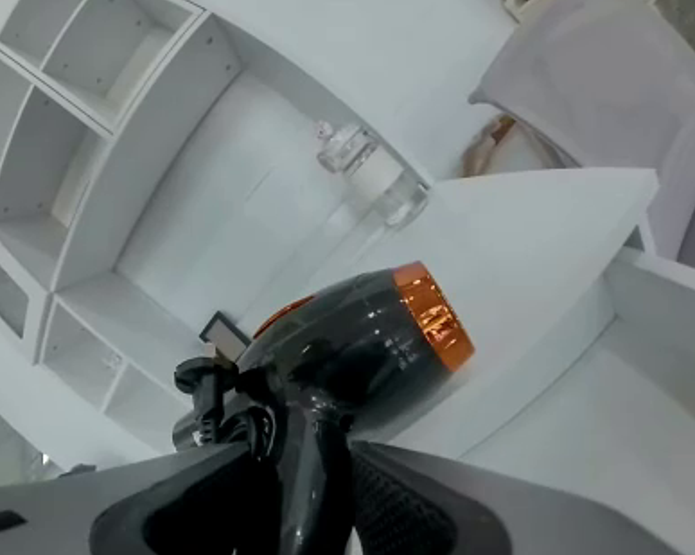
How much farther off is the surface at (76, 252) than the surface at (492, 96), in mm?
146
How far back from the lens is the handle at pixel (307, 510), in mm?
79
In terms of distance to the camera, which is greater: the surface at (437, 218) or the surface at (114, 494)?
surface at (437, 218)
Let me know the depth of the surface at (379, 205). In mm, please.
431
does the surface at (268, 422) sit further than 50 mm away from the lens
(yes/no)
yes
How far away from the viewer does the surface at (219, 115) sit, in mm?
607
